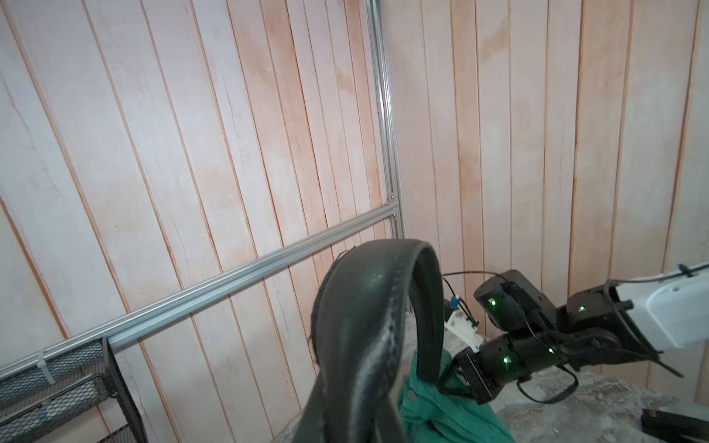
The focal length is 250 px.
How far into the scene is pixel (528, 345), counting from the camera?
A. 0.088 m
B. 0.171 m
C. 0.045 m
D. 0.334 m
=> D.
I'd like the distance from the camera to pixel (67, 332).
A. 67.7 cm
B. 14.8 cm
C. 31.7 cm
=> C.
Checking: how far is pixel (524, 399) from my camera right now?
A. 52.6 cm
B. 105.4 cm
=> A.
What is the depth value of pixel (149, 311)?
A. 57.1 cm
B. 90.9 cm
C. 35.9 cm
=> C.
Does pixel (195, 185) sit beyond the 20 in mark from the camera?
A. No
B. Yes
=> A.
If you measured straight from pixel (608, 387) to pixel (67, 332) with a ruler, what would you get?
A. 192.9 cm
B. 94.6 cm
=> B.
